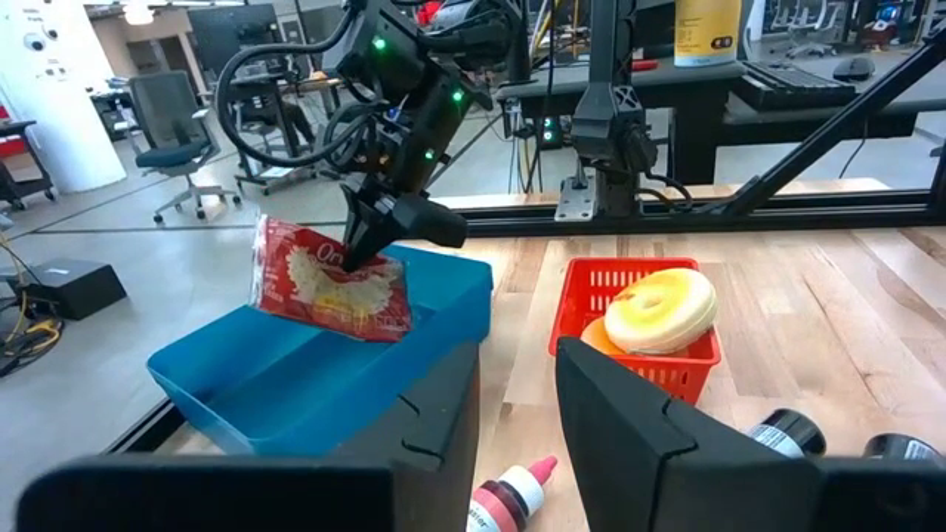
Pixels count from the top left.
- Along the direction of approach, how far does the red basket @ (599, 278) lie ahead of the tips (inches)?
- 13.1 inches
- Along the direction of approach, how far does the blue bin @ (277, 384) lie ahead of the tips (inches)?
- 11.1 inches
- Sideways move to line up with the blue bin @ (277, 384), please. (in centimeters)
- left: 19.7 centimeters
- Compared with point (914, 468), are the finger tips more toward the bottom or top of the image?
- top
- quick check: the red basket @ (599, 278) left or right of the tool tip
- right
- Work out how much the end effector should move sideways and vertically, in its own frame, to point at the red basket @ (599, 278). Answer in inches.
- right: 4.1 inches / down: 4.3 inches
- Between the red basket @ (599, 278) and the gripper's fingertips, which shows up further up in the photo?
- the red basket @ (599, 278)
